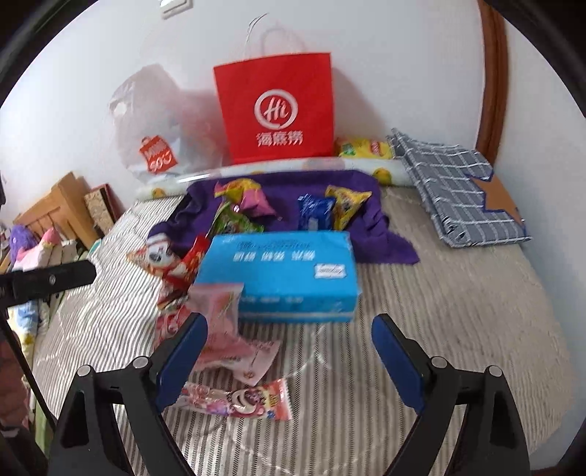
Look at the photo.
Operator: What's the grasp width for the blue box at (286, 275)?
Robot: 9.6 cm
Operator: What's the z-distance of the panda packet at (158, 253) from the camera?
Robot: 23.5 cm
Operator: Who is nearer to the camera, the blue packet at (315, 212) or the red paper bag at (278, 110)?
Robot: the blue packet
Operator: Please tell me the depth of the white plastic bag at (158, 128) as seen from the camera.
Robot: 36.5 cm
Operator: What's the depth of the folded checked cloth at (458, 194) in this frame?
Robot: 32.8 cm
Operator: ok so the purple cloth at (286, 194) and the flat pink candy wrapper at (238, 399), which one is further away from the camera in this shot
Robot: the purple cloth
